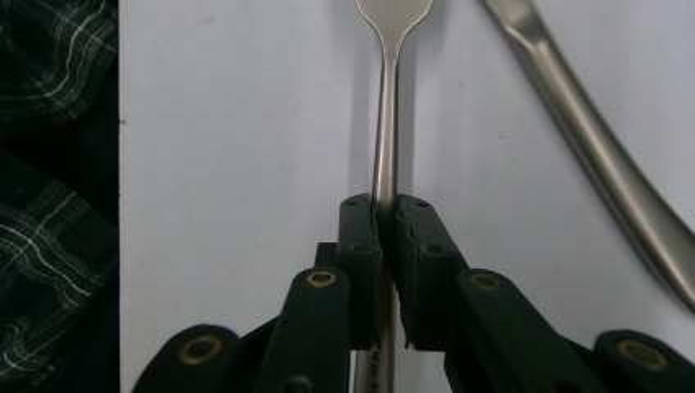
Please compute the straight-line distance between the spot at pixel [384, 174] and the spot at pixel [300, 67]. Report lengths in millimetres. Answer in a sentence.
It comes to 46 mm.
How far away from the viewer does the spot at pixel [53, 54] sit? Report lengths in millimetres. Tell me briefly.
188 mm from the camera.
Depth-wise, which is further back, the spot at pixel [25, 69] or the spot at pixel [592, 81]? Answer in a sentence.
That's the spot at pixel [25, 69].
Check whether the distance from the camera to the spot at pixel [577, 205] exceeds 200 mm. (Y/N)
N
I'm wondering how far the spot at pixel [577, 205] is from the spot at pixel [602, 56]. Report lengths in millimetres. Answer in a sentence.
It comes to 49 mm.
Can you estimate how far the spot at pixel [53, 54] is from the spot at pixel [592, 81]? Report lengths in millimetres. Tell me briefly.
Straight line: 250 mm.
